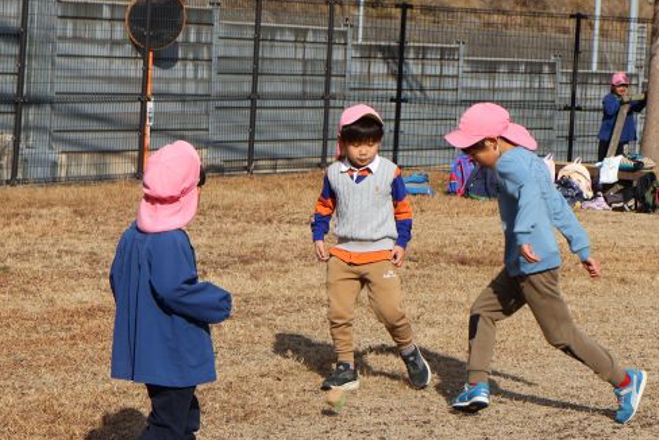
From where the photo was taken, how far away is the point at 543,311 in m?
8.95

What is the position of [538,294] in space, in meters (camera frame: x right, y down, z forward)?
(1.10, 0.40, 8.93)

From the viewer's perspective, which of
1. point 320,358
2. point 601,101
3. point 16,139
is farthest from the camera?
point 601,101

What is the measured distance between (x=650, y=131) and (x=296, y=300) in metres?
11.6

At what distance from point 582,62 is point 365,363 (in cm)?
4157

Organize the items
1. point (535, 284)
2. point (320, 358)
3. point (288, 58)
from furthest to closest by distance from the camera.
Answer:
1. point (288, 58)
2. point (320, 358)
3. point (535, 284)

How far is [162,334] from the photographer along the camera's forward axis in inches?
276

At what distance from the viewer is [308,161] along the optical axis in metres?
24.3

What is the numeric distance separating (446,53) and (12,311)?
14442 millimetres

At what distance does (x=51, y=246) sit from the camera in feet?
49.8

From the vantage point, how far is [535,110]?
26.6 m

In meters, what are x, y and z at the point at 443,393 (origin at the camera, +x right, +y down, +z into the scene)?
(0.66, 1.01, 9.84)

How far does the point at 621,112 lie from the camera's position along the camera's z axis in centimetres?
2166

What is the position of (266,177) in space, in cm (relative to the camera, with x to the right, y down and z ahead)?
(-81, -55, 2224)

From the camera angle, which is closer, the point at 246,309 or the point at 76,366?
the point at 76,366

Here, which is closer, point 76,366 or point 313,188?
point 76,366

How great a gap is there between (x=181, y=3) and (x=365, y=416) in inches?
538

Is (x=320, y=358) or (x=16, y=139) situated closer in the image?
(x=320, y=358)

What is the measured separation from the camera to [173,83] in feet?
76.7

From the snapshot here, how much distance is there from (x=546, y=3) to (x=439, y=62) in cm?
3631

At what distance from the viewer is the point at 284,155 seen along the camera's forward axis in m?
24.1

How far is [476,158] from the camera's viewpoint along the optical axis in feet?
30.2

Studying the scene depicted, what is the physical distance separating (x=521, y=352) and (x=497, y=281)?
1.93 m
